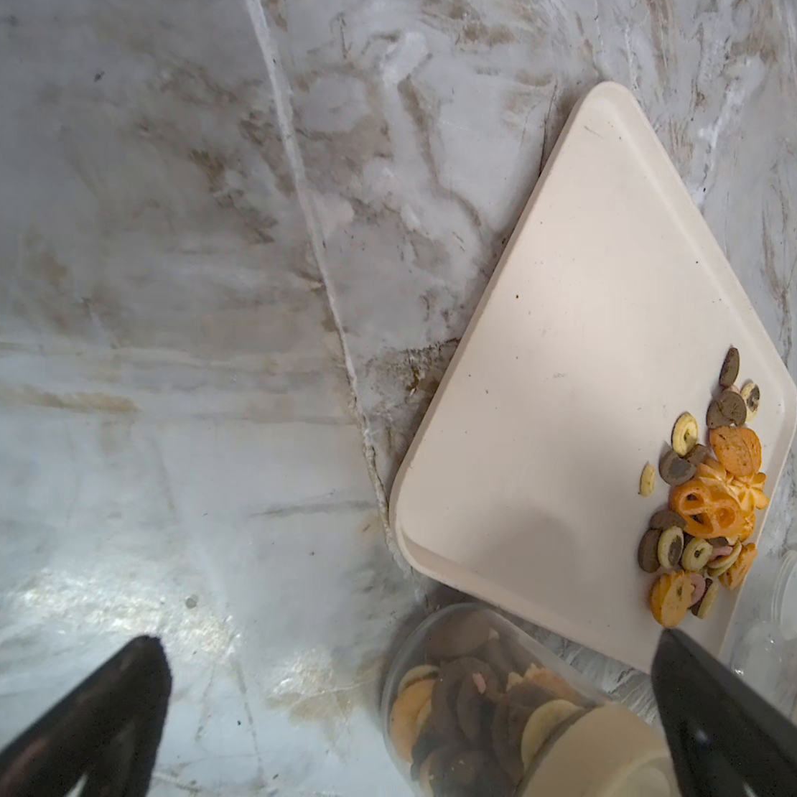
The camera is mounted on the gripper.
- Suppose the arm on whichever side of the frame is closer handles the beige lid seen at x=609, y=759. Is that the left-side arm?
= no
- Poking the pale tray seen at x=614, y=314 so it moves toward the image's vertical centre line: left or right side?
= right
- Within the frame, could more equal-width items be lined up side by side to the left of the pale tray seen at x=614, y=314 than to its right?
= yes
